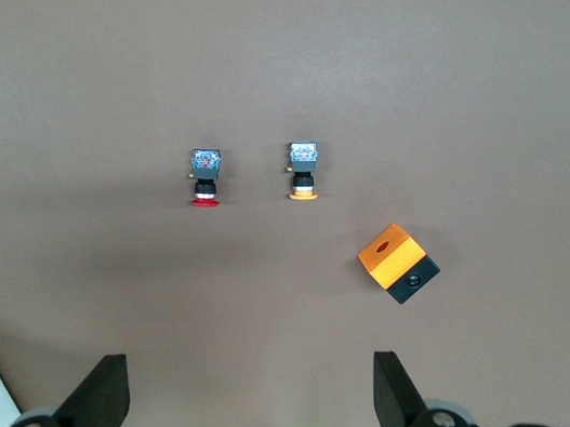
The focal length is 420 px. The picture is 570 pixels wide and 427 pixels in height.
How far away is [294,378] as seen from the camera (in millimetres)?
669

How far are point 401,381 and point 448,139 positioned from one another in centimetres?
52.6

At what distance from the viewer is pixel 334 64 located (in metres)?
0.56

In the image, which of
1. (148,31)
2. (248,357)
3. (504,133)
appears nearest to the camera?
(148,31)

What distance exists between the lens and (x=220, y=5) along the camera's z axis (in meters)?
0.53

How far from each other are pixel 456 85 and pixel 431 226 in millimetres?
200

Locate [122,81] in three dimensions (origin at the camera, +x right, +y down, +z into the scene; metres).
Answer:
(-0.216, -0.176, 0.550)

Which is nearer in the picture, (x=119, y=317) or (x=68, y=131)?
(x=68, y=131)

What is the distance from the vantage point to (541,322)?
2.178 ft

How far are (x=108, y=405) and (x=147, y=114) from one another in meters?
0.49

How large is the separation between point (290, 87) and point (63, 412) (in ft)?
1.66

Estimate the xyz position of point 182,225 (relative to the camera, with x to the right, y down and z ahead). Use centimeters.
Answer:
(-14.8, 1.7, 60.0)

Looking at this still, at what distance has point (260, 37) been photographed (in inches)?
21.46

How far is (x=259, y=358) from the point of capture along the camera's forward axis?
2.154 feet

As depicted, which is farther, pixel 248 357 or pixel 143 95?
pixel 248 357

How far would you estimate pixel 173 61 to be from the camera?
54.7 centimetres

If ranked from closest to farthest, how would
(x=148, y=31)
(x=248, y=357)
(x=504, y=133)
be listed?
(x=148, y=31) → (x=504, y=133) → (x=248, y=357)

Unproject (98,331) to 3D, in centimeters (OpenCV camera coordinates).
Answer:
(-28.3, 17.9, 63.1)

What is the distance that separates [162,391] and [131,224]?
278 mm

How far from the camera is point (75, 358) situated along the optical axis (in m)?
0.64

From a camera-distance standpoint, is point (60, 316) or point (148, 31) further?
point (60, 316)

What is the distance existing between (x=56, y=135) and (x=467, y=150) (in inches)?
22.52

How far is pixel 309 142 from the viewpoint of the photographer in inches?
22.86
